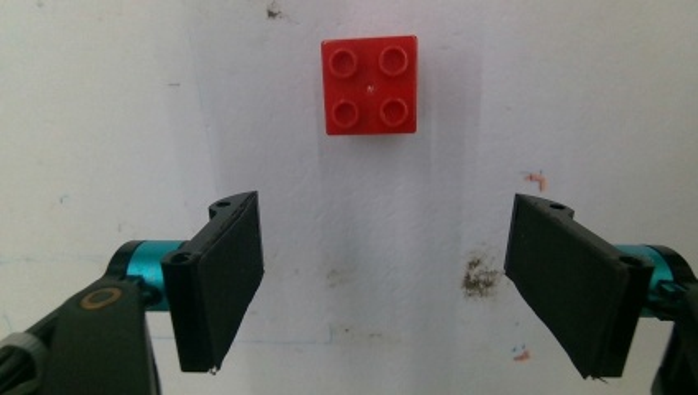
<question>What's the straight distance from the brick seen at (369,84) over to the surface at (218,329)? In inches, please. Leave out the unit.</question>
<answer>3.3</answer>
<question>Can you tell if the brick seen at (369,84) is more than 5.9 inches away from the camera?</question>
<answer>No</answer>
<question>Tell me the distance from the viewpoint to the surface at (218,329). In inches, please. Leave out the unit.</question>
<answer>2.9</answer>
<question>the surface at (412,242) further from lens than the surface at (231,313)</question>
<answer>Yes</answer>
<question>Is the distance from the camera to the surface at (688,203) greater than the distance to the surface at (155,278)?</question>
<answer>Yes</answer>
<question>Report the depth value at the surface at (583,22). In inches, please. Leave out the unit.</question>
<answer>5.5</answer>
